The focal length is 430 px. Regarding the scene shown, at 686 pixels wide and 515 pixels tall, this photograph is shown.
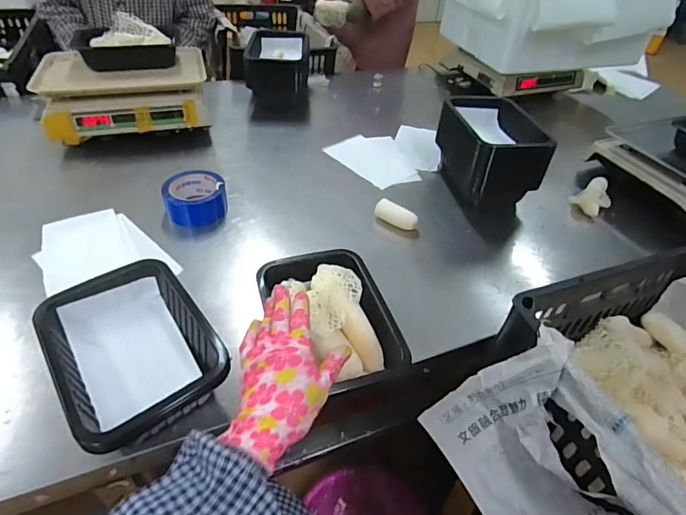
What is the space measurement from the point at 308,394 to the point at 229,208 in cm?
49.0

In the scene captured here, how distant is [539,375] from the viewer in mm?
487

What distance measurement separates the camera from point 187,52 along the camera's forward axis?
39.48 inches

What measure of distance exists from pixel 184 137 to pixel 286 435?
77.6 cm

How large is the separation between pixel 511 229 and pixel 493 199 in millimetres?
69

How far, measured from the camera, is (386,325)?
0.552 metres

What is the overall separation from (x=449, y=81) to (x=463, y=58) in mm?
87

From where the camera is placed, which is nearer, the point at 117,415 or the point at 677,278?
the point at 117,415

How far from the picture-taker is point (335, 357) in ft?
1.467

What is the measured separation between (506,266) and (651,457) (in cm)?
37.0

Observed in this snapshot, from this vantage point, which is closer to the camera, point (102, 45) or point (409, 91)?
point (102, 45)

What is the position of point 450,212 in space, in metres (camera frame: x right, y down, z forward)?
(0.212, -0.090, 0.831)

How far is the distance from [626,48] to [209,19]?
128.3 centimetres

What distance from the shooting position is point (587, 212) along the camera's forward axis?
0.849m

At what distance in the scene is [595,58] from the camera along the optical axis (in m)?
1.132

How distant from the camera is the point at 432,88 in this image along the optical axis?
1.420 meters

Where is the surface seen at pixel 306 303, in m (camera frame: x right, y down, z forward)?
(-0.041, 0.051, 0.491)

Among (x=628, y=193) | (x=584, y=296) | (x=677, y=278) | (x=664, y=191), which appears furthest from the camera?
(x=628, y=193)

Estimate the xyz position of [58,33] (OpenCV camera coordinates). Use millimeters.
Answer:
(-861, -681, 1265)

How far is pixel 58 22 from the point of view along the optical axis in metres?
1.247

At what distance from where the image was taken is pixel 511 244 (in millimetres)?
777

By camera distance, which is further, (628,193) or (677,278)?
(628,193)

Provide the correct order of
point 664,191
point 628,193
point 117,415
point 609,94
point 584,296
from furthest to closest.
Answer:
point 609,94
point 628,193
point 664,191
point 584,296
point 117,415
